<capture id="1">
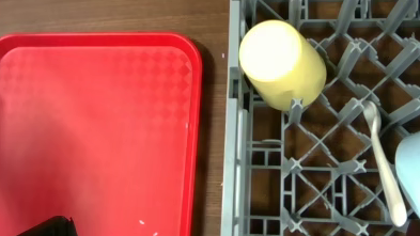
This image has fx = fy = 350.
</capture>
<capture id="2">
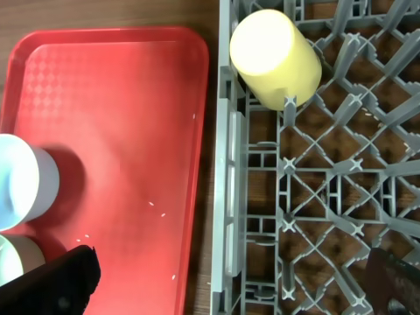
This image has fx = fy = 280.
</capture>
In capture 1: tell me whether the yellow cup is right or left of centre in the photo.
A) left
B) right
B

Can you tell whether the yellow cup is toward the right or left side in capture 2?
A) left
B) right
B

